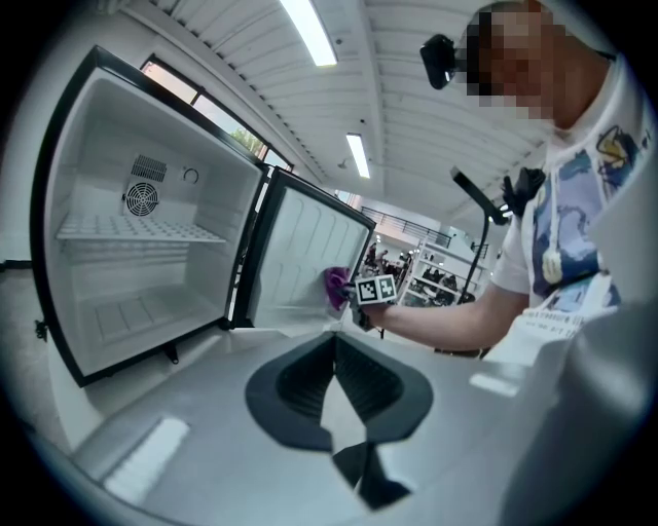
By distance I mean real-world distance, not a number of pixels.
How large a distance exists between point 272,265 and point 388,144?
8.580 ft

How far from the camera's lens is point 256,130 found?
2.158 metres

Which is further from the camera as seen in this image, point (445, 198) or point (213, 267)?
point (445, 198)

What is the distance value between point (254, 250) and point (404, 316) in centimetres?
39.8

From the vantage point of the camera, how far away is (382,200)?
374.4 centimetres

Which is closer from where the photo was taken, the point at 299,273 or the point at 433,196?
the point at 299,273

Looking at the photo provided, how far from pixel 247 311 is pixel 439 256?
3.974 metres

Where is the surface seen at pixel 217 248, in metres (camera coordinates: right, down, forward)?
(-0.300, -0.027, 0.358)

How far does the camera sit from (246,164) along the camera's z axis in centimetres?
28.0

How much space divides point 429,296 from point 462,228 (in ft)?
6.247

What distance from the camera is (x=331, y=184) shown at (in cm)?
406.0

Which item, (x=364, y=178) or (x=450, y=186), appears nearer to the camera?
(x=450, y=186)

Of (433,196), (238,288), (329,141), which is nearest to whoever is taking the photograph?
(238,288)

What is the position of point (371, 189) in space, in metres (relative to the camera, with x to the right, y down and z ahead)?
(1.059, -1.798, 3.787)

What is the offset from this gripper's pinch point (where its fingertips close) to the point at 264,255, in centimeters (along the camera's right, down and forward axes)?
(-16.6, -6.1, 24.4)

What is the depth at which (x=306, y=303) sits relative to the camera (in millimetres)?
483

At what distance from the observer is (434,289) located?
2.984m

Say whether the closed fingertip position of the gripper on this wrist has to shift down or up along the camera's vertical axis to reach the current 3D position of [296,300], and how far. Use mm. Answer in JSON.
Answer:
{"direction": "down", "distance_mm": 75}

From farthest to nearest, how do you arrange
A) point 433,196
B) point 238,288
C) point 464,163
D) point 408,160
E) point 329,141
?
point 433,196 > point 329,141 > point 408,160 > point 464,163 > point 238,288

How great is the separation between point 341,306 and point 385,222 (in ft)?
13.367

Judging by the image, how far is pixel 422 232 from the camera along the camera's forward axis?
12.853ft

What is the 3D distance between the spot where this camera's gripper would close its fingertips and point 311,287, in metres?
0.373

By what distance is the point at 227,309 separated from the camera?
1.221 ft

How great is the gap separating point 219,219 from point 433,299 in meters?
3.703

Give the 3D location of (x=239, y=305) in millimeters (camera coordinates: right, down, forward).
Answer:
(-237, 122, 358)

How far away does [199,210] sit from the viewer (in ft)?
1.181

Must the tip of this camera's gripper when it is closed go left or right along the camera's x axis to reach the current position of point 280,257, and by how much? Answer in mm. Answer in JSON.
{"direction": "left", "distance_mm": 138}
